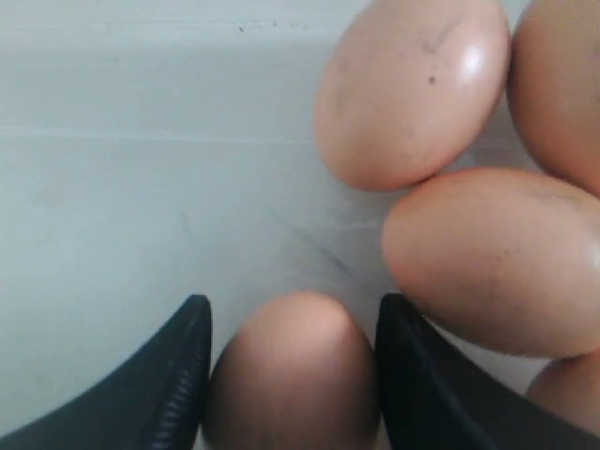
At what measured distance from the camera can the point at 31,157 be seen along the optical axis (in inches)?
7.02

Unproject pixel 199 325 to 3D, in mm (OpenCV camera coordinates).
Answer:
(-22, 26, 101)

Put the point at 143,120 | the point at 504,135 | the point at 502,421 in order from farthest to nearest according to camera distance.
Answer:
1. the point at 143,120
2. the point at 504,135
3. the point at 502,421

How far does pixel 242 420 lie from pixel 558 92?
0.308ft

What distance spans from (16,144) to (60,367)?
8.6 cm

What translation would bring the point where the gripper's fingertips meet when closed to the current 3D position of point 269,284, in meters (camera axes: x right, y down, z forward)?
(-0.009, -0.006, 0.033)

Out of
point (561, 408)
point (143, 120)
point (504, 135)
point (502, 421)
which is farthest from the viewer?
point (143, 120)

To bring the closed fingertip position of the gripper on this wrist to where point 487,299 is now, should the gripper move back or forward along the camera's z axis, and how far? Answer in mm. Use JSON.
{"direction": "back", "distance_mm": 27}

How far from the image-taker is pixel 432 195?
104 mm

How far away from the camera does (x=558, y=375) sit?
0.099 m

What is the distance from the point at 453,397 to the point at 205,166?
0.385 feet

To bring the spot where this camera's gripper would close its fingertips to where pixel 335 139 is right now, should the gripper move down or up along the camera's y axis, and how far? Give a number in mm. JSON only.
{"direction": "up", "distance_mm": 48}

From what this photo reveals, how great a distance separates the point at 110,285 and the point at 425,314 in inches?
4.41

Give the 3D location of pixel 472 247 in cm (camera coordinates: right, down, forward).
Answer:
(3.5, 0.8, 9.4)

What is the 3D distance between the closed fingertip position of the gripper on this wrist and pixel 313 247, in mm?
38

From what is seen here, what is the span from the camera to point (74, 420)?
66 millimetres

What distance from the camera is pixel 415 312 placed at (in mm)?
105

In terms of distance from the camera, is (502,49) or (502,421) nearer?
(502,421)

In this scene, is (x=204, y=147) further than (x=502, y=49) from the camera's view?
Yes

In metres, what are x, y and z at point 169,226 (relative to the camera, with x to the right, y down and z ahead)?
(-0.046, 0.007, 0.164)

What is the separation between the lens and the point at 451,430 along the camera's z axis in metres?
0.071

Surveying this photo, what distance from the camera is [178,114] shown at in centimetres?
17.1

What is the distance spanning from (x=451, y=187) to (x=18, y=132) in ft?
0.540

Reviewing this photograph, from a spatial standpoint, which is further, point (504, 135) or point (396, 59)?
point (504, 135)

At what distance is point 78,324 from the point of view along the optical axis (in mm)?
165

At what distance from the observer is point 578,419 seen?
9.0 cm
